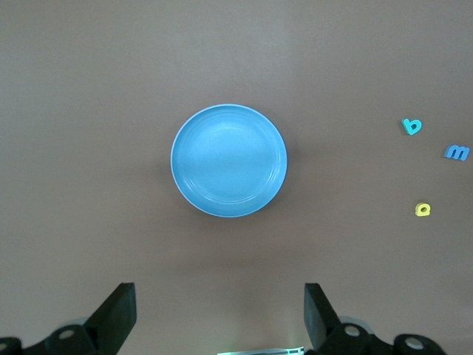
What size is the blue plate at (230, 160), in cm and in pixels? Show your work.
Actual size: about 19.7 cm
Edge pixels: (171, 160), (287, 160)
Size in the image = 287 - 171 = 116 px
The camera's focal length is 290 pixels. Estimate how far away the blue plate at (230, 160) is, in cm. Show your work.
Depth = focal length * actual size / size in the image = 290 * 19.7 / 116 = 49.2 cm
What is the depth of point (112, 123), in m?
0.49
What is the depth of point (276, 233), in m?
0.55
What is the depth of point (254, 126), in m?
0.49
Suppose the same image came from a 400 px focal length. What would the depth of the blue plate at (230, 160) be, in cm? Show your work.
Depth = focal length * actual size / size in the image = 400 * 19.7 / 116 = 67.9 cm
